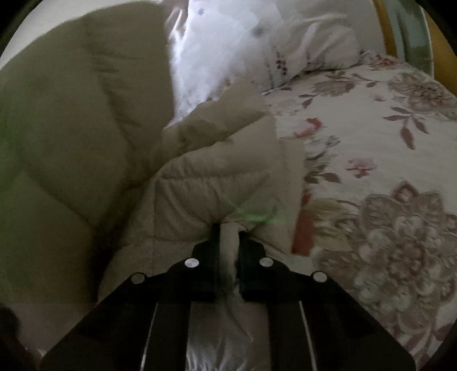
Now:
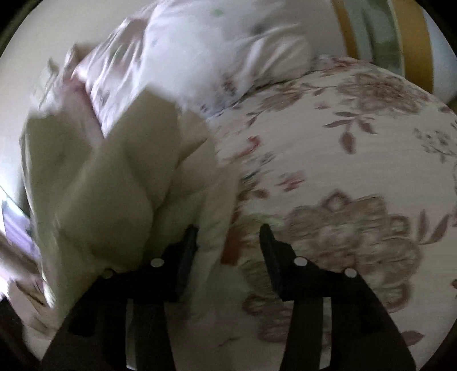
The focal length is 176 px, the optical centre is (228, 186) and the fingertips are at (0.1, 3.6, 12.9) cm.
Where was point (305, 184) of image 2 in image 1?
[374, 172]
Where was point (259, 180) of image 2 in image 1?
[327, 163]
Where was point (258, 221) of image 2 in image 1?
[331, 206]
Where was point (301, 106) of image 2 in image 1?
[356, 95]
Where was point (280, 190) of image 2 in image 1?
[350, 175]
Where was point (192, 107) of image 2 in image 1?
[241, 81]
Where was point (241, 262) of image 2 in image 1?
[316, 252]
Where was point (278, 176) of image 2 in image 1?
[346, 161]
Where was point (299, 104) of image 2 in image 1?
[354, 93]
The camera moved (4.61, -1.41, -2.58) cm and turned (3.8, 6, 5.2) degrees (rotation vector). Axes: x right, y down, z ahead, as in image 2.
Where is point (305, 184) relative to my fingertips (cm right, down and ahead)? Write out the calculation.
Same point in image 1: (374, 172)
Lens distortion: too large to triangulate
Estimated depth ≈ 15.7 cm
Right of the camera ≈ 7.4 cm
Down from the camera ≈ -0.2 cm
From the fingertips = (right, down, depth) - fingertips = (7.4, -0.2, 15.7) - (0.1, 3.6, 12.9) = (7.3, -3.8, 2.8) cm
If I closed now, would that point be between the fingertips? no
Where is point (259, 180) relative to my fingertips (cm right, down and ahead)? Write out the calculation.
Same point in image 1: (327, 163)
Lens distortion: too large to triangulate
Estimated depth ≈ 18.9 cm
Right of the camera = (x - centre x) * depth / focal length = (259 - 228) * 18.9 / 176 = 3.3 cm
Down from the camera = (y - centre y) * depth / focal length = (180 - 186) * 18.9 / 176 = -0.6 cm
From the fingertips = (right, down, depth) - fingertips = (3.3, -0.6, 18.9) - (0.1, 3.6, 12.9) = (3.2, -4.2, 6.0) cm
If I closed now, would that point be between the fingertips? no
